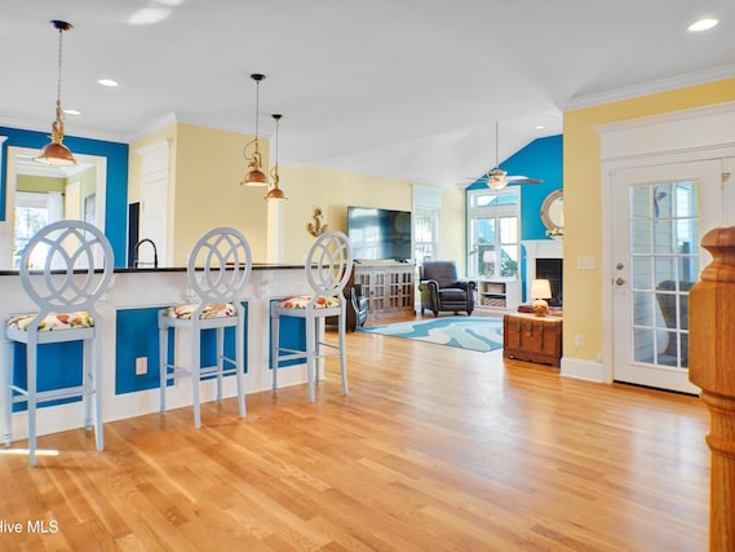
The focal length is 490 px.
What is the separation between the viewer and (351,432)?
10.2ft

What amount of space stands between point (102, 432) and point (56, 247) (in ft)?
3.65

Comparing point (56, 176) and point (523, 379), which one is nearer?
point (523, 379)

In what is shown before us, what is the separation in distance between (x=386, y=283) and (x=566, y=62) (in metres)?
5.58

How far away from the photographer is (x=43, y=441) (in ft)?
9.52

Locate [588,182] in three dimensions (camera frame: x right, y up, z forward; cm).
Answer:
(205, 86, 460)

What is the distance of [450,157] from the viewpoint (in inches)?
364

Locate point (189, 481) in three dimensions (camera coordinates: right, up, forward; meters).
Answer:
(-0.88, -1.01, 2.39)

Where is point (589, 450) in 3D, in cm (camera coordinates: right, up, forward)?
(127, -100, 285)

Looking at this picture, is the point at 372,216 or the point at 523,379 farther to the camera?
the point at 372,216

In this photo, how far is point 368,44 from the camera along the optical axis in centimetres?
352

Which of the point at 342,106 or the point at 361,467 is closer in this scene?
the point at 361,467

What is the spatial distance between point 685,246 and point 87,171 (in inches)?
316

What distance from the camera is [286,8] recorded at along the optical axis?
117 inches

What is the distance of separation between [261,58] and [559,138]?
7.13 meters

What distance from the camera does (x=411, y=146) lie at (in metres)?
8.49

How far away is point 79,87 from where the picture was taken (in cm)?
432

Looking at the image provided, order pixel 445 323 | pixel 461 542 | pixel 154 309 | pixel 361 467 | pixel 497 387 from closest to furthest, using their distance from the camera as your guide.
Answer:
pixel 461 542
pixel 361 467
pixel 154 309
pixel 497 387
pixel 445 323

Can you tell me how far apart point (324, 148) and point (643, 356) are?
4.77m

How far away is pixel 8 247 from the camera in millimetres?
5334

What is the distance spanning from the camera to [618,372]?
4440 mm

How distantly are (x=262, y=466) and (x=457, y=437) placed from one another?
1.20 meters

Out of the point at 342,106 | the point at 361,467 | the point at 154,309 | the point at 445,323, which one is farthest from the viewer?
the point at 445,323
